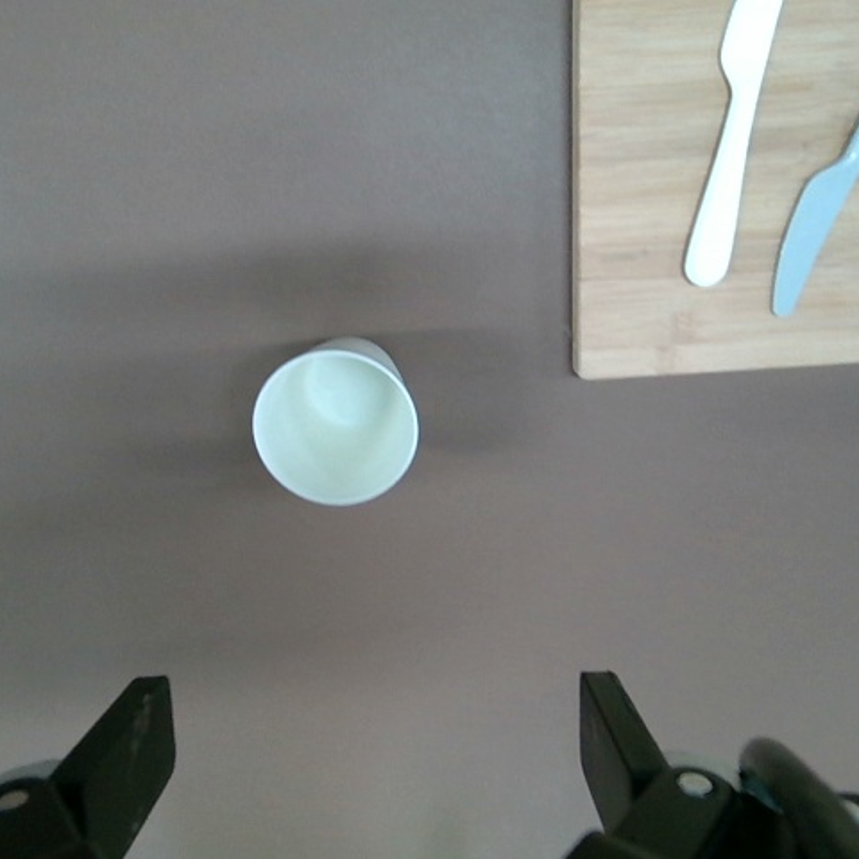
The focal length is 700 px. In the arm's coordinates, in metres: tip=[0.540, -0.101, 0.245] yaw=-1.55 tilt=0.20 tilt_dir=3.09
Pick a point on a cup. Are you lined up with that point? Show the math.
Cup: pixel (335, 412)
Going straight down, the gripper lands at: (399, 432)
Error right in the picture ~ -0.038 m
Error up in the picture ~ -0.004 m
Picture right, in the arm's axes = (cos(yaw), sin(yaw)) = (cos(-1.55), sin(-1.55)) = (0.021, -1.000)
Picture up, in the arm's axes = (-sin(yaw), cos(yaw)) = (1.000, 0.021)
Move = error right * picture right + error up * picture up = -0.038 * (0.021, -1.000) + (-0.004) * (1.000, 0.021) = (-0.005, 0.038) m
Target = tip + move = (0.540, -0.101) + (-0.005, 0.038) = (0.535, -0.063) m
Distance to move = sqrt((-0.005)**2 + 0.038**2) = 0.038 m
Lined up (within 0.02 m)? 0.038 >= 0.02, so no
